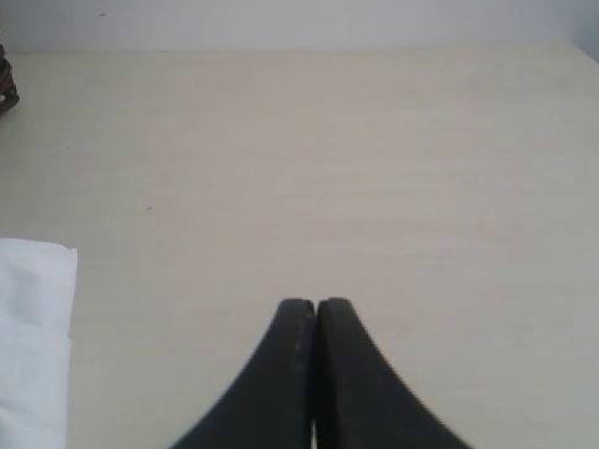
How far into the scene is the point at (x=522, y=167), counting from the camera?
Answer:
510 mm.
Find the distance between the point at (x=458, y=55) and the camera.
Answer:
699 mm.
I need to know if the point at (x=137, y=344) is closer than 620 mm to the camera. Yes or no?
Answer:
Yes.
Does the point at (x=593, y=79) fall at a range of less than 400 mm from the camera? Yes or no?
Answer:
No.
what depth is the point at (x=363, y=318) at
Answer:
375 mm.
